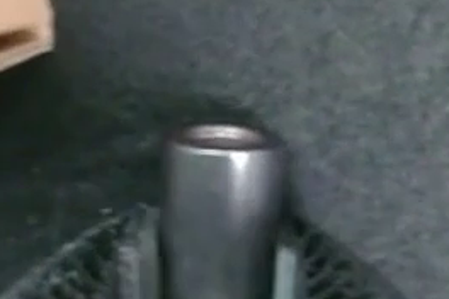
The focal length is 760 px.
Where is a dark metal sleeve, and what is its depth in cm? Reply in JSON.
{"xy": [225, 170], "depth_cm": 11.0}
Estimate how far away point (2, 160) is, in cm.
13.3
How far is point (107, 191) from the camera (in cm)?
13.1
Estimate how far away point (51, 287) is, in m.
0.11
